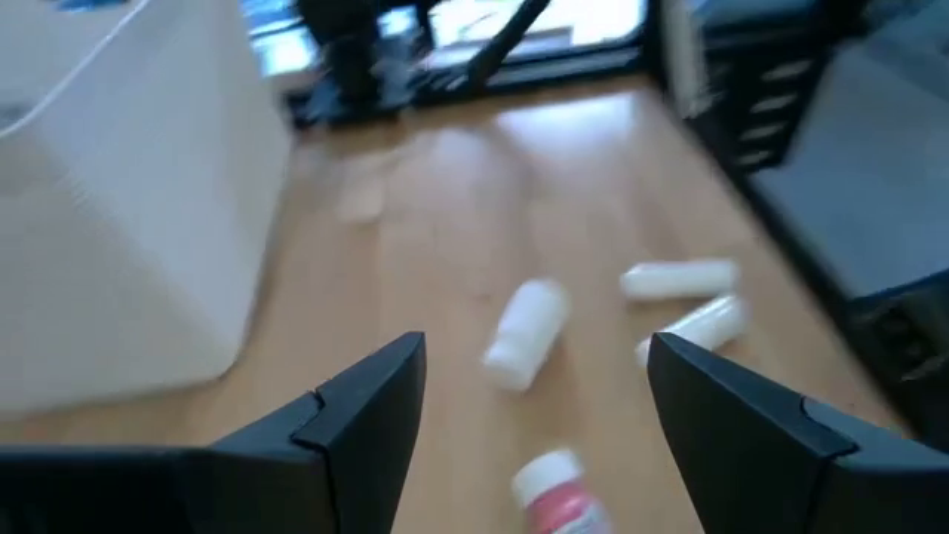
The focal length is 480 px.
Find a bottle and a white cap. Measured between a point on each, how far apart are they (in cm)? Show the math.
Bottle: pixel (539, 306), depth ≈ 34.2 cm
White cap: pixel (555, 467), depth ≈ 27.1 cm
Offset in the image plane ≈ 8.7 cm
Depth offset = 34.2 - 27.1 = 7.1 cm
Distance = √(offset in the image plane² + depth offset²) = √(8.7² + 7.1²) = 11.2 cm
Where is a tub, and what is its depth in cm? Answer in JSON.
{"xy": [146, 138], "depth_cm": 28.2}
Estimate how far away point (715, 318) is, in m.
0.336
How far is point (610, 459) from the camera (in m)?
0.303
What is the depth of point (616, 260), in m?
0.411
